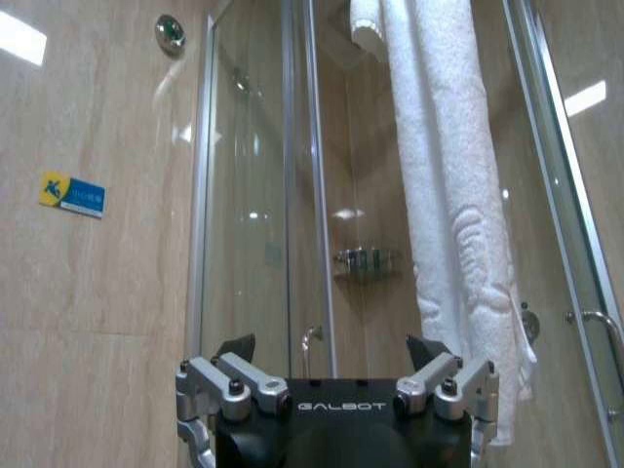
I wonder if pixel (306, 328) is further away from the camera than pixel (157, 210).
no
I wonder if pixel (23, 175) is further away from the camera than pixel (179, 205).
no
I wonder if pixel (526, 262) is further away from the camera than pixel (32, 121).
yes
Let me know whether pixel (151, 222) is farther from the camera than 1000 mm.
no
What is the true 3D distance from pixel (23, 175) to pixel (151, 222)? Tell me briefly.
From pixel (23, 175) to pixel (151, 222) it is 257 mm.
